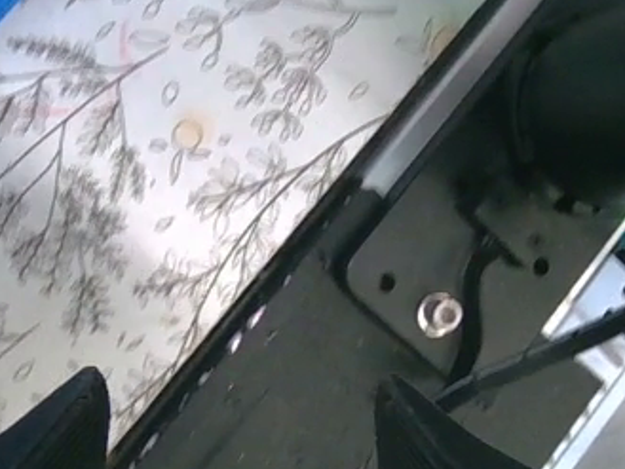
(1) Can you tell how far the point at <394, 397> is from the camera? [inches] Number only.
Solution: 5.3
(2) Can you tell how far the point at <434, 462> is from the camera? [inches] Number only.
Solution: 4.2
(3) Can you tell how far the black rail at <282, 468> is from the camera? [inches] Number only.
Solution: 10.2
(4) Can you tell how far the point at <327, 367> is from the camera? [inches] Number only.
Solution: 10.4
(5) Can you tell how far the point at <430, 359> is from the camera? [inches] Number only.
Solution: 10.6
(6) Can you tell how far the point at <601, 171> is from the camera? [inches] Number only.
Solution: 9.5
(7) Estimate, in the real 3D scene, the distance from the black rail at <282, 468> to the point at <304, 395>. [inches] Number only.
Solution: 1.0
